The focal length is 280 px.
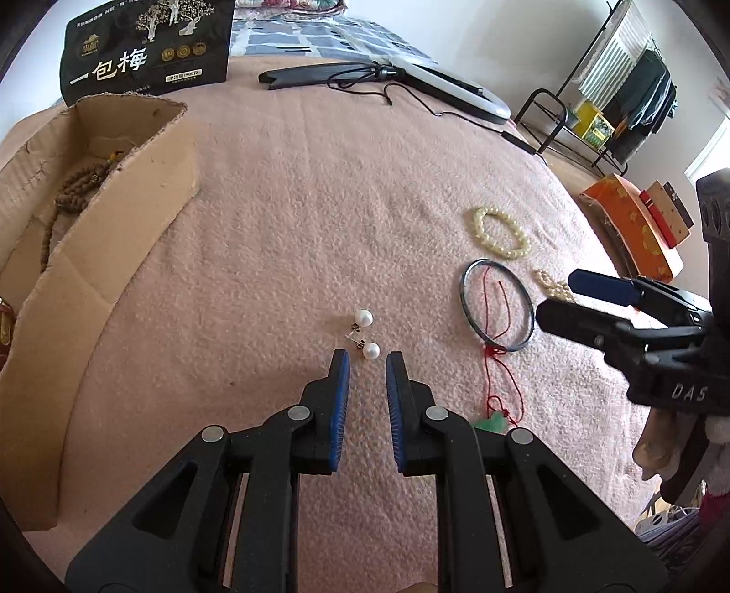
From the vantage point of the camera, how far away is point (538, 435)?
14.0cm

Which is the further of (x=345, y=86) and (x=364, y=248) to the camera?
(x=345, y=86)

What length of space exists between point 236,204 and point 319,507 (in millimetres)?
174

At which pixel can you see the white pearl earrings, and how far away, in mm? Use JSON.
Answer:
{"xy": [364, 317], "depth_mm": 139}

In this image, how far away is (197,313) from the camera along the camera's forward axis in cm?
12.1

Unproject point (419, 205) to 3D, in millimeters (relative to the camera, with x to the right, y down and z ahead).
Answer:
(40, -62, 204)

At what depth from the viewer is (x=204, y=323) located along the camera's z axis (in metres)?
0.119

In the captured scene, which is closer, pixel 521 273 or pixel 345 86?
pixel 521 273

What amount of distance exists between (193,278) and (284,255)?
53mm

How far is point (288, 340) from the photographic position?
129 millimetres

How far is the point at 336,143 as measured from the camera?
0.720 ft

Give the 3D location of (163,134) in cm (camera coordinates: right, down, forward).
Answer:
(-9.5, -7.2, 9.1)

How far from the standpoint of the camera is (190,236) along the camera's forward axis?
0.457ft

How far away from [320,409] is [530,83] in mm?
2328

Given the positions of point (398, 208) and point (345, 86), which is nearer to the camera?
point (398, 208)

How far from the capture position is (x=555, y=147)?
1.574 metres

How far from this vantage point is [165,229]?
0.134m

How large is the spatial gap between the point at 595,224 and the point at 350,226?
163.2 cm
